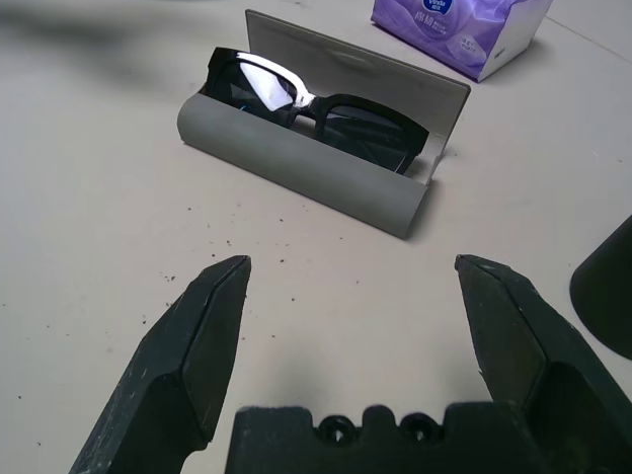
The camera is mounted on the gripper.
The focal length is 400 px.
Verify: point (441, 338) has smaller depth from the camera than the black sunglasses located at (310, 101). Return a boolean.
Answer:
true
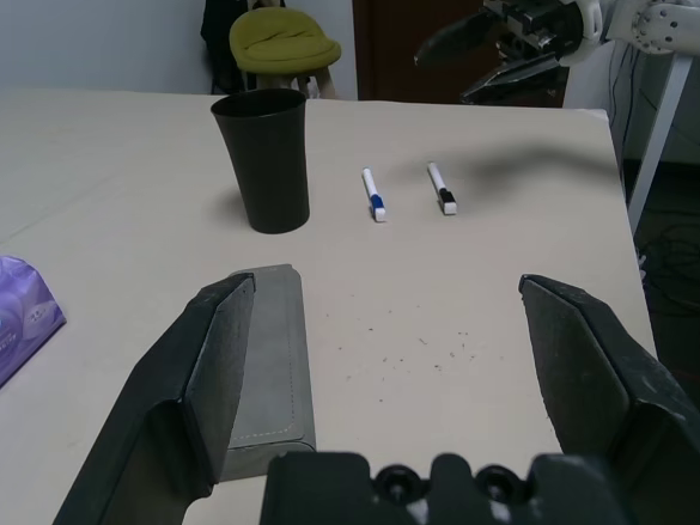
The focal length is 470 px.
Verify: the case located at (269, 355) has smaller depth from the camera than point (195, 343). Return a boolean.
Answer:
false
